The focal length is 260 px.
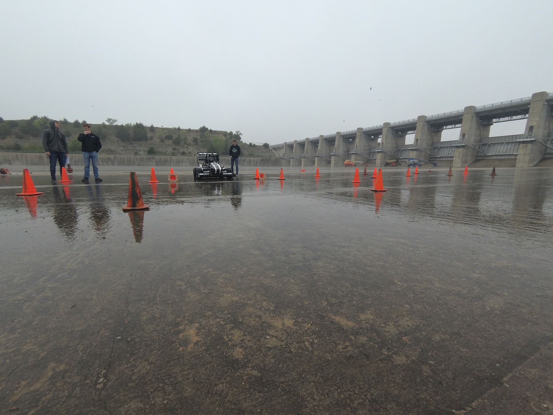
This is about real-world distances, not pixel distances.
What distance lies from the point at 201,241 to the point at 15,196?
6.70 meters

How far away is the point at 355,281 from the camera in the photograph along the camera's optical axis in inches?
89.6

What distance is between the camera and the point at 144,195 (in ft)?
23.6

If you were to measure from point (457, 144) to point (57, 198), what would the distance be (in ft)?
179

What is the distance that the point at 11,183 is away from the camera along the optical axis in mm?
10070

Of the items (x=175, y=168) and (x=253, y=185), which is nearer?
(x=253, y=185)

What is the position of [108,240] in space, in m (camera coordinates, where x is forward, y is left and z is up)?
(3.26, 2.11, -0.42)

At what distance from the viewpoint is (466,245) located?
3234mm

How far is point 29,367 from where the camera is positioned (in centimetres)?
132

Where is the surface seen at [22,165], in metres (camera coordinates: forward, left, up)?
(30.28, 29.53, 4.91)

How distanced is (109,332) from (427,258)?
9.59 ft

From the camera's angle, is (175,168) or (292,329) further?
(175,168)

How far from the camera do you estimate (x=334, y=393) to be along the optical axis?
1214 millimetres

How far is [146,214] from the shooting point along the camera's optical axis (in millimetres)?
4848

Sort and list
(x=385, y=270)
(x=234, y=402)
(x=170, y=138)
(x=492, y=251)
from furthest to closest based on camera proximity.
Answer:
(x=170, y=138) → (x=492, y=251) → (x=385, y=270) → (x=234, y=402)

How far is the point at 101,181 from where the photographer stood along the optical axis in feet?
36.0

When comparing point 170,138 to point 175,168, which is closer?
point 175,168

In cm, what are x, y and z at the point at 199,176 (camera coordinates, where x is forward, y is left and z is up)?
(1276, 379, 150)

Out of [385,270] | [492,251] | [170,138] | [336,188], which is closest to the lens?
[385,270]

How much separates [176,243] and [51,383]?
202cm

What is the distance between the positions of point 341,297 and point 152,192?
24.7ft

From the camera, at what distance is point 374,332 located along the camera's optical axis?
162 cm

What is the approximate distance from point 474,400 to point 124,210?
5.52 metres
